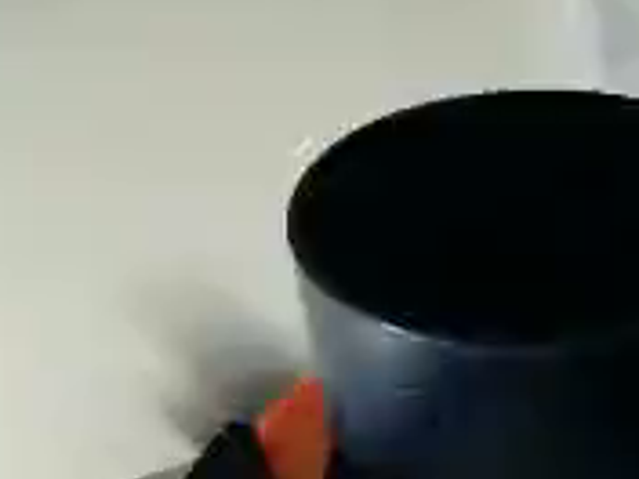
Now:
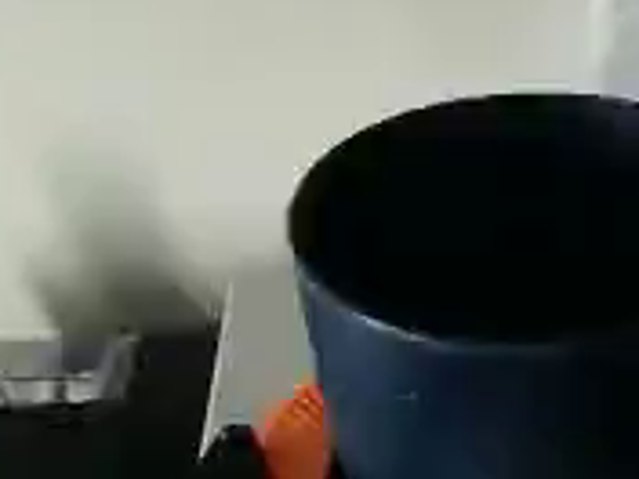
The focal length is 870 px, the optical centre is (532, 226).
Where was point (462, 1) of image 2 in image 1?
[443, 28]
